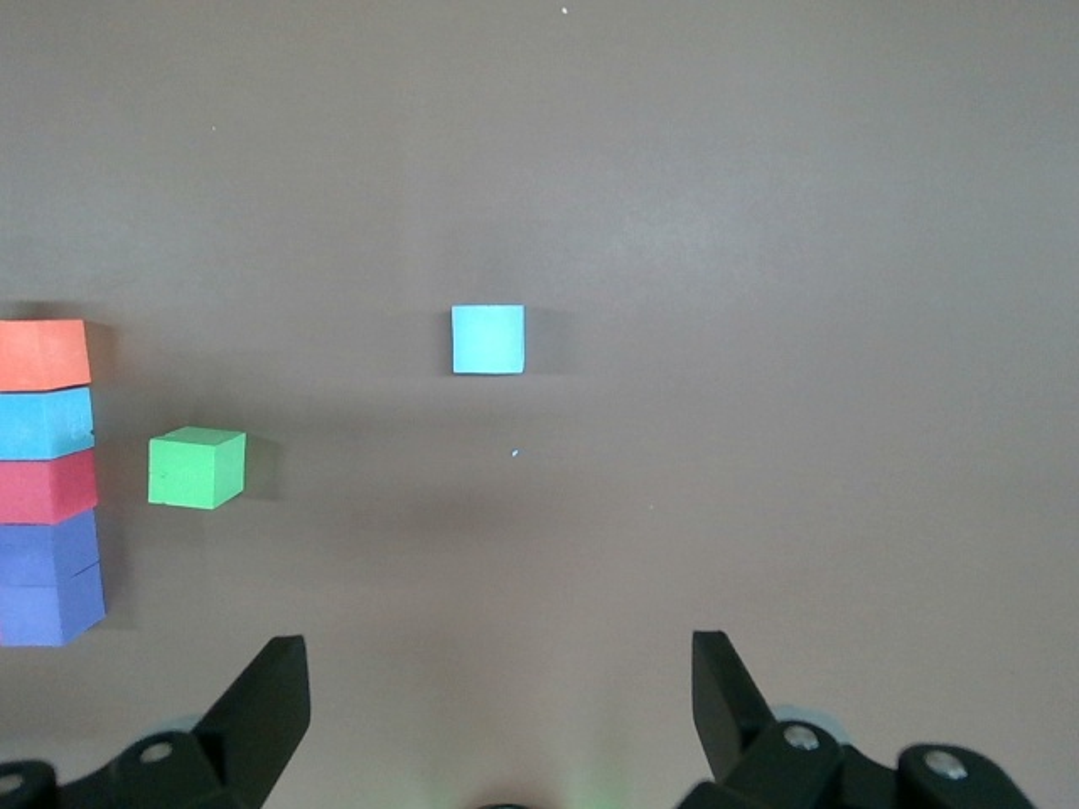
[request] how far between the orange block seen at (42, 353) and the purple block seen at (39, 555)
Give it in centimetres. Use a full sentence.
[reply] A straight line from the orange block seen at (42, 353) to the purple block seen at (39, 555) would be 18.9 cm long.
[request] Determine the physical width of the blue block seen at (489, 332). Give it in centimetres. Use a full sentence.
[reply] The estimated width of the blue block seen at (489, 332) is 6.2 cm.
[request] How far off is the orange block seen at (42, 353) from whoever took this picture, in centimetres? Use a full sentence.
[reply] The range from the camera to the orange block seen at (42, 353) is 57.4 cm.
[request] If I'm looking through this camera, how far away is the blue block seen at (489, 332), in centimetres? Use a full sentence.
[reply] The distance from the camera to the blue block seen at (489, 332) is 56.7 cm.
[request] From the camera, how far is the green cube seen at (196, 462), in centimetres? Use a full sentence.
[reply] In this image, the depth of the green cube seen at (196, 462) is roughly 58.3 cm.
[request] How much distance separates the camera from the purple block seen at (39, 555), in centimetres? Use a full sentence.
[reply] Looking through the camera, the purple block seen at (39, 555) is about 59.9 cm away.
